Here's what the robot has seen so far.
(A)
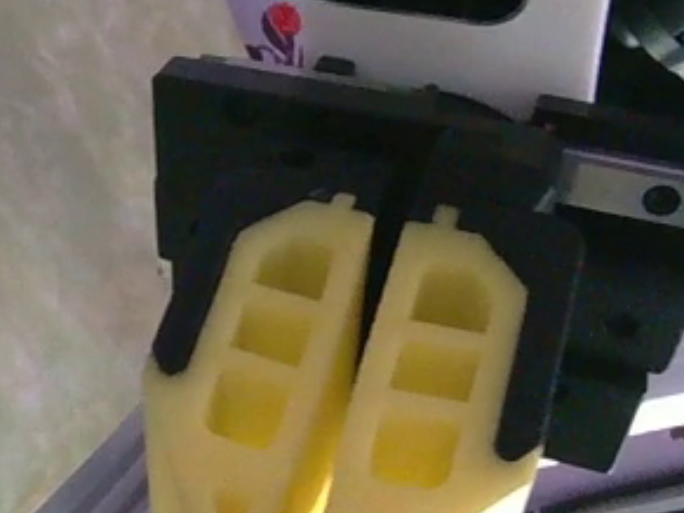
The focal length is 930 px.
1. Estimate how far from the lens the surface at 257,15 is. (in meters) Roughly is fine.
0.77 m
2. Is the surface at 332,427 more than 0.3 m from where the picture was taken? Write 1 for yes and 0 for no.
0
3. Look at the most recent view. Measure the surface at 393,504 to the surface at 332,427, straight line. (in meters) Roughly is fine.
0.02 m
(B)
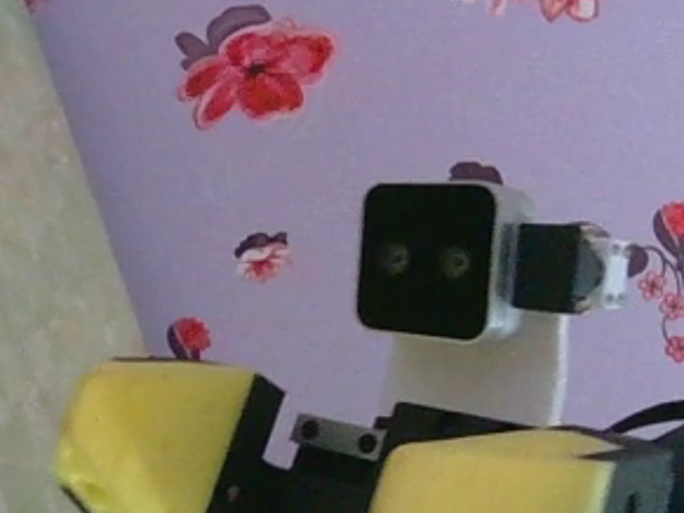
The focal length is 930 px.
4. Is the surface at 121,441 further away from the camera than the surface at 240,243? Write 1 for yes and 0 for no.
0
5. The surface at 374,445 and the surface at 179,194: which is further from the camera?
The surface at 179,194
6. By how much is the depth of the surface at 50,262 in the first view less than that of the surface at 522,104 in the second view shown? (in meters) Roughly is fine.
0.30 m
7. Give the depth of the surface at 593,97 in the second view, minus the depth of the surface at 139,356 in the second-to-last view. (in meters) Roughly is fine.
0.26 m
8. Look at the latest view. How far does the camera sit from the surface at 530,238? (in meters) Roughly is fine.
0.25 m
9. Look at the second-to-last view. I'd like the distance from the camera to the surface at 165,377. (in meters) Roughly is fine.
0.13 m
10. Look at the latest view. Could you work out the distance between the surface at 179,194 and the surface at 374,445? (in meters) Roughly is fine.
0.49 m
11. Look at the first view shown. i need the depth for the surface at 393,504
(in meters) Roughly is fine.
0.12 m
